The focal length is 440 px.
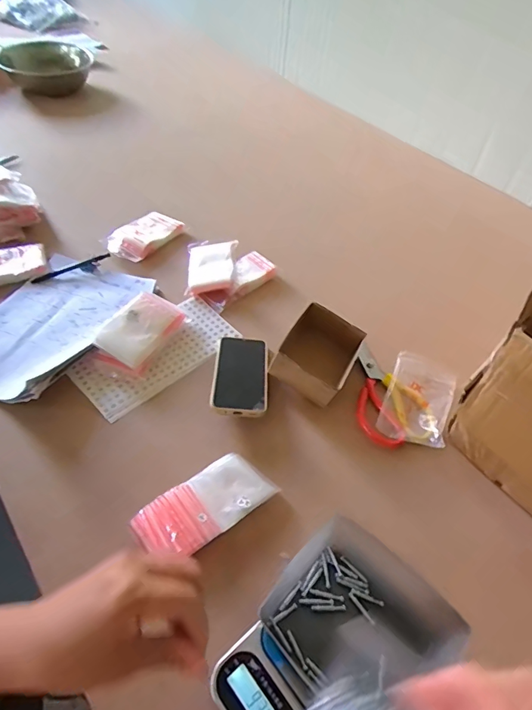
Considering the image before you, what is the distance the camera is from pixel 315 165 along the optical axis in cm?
105.6

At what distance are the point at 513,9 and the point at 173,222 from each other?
34.48 inches

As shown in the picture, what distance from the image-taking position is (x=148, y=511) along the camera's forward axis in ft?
1.635

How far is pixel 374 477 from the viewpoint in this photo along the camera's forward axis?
0.593 m

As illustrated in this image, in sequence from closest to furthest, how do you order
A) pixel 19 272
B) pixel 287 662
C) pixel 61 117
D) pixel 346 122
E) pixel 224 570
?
pixel 287 662 → pixel 224 570 → pixel 19 272 → pixel 346 122 → pixel 61 117

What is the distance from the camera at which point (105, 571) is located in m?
0.295

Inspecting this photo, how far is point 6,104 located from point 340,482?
1.338 m

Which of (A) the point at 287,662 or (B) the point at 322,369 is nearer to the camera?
(A) the point at 287,662

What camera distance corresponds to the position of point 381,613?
438 millimetres

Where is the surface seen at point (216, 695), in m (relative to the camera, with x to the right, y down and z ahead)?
(-0.047, 0.322, 0.416)

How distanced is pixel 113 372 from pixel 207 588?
31.6 centimetres

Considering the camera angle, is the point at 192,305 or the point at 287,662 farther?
the point at 192,305

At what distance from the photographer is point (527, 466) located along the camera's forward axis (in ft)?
1.694

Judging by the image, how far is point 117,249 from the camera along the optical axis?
0.831 m

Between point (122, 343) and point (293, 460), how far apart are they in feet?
0.968

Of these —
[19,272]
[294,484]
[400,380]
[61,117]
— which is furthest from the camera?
[61,117]

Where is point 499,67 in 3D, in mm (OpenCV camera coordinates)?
(542, -667, 1022)

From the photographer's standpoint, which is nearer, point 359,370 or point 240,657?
point 240,657

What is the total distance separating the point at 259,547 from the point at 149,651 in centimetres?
24.2

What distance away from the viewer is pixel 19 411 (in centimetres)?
59.5

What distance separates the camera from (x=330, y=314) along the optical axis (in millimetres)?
668

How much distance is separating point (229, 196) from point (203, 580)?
97.8 centimetres

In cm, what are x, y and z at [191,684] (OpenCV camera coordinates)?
(-7.3, 32.2, 43.1)
